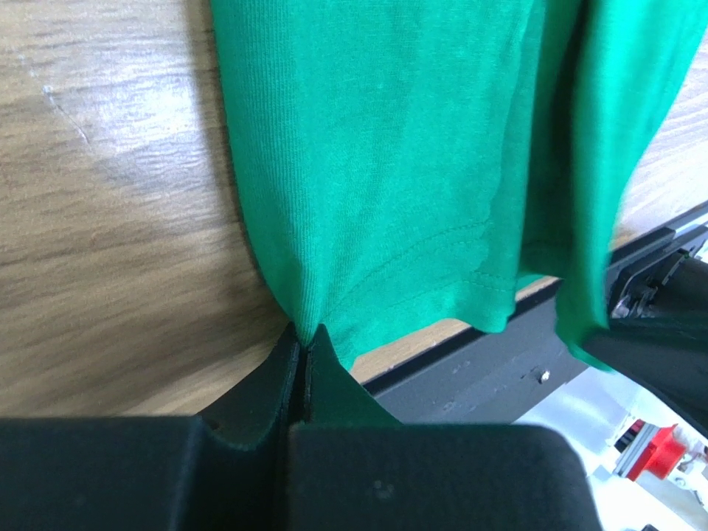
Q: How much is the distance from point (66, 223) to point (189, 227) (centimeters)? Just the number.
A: 3
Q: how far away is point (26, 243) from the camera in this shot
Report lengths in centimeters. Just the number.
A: 9
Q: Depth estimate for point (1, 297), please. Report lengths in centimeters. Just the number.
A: 9
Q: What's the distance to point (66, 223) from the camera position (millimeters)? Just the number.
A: 96
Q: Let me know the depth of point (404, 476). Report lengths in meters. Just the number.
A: 0.03
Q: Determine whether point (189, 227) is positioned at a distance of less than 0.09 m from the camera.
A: No.
